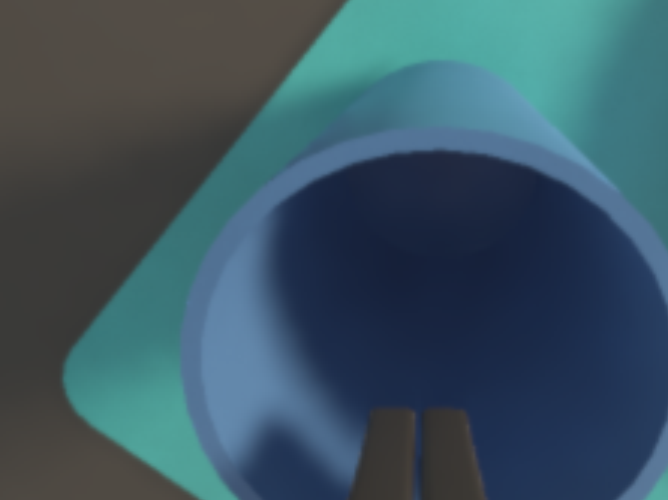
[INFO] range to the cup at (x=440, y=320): 210 millimeters
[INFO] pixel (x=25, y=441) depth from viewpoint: 274 millimeters
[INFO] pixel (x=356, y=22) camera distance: 221 millimeters
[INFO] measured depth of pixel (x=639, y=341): 148 millimeters
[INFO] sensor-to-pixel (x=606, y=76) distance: 219 millimeters
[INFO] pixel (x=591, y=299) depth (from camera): 174 millimeters
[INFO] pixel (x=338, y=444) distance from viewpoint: 168 millimeters
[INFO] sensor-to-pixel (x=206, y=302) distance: 135 millimeters
